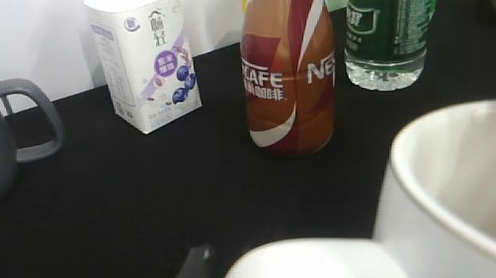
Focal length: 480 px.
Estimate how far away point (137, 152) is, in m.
0.340
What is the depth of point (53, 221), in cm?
28.8
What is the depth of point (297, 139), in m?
0.302
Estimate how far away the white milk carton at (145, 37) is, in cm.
35.5
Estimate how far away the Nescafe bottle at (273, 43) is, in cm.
28.4
